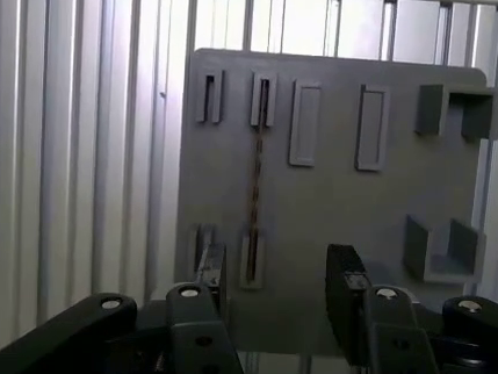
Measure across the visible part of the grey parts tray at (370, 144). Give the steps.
Physical span ≈ 20.6 cm
Edge pixels: (180, 197), (470, 216)
Span in the image = √((470 − 180)² + (216 − 197)²) = 291 px
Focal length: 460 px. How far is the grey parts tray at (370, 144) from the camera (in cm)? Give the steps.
Depth = focal length × physical span ÷ span in the image = 460 × 20.6 ÷ 291 = 32.6 cm
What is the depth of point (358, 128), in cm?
31.6
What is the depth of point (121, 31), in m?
0.321
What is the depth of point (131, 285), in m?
0.335
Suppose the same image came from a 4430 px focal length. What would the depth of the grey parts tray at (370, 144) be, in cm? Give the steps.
Depth = focal length × physical span ÷ span in the image = 4430 × 20.6 ÷ 291 = 313.6 cm
